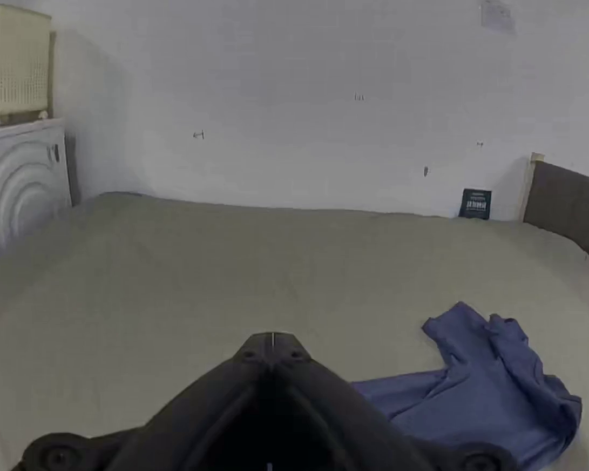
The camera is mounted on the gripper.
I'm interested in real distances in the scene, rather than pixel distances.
[request] how far away is the point at 370,186 from the point at 164,365
[reply] ~41.7 inches
[request] what's the real distance the point at 446,370 to the point at 299,52
[reply] ~44.4 inches
[request] I need to know: is the point at 164,365 nearer the camera than the point at 370,186 is? True or false?
[reply] true
[request] quick q: the point at 446,370 farther from cam than the point at 299,52? True or false?
[reply] false
[request] Between the point at 307,127 and the point at 131,258, what's closest to the camera?
[reply] the point at 131,258
[request] The point at 519,288: less than 20 inches from camera? True or false?
[reply] false
[request] Estimate how far the point at 307,127 lies from the point at 131,258 in the physical scene.
[reply] ~32.0 inches
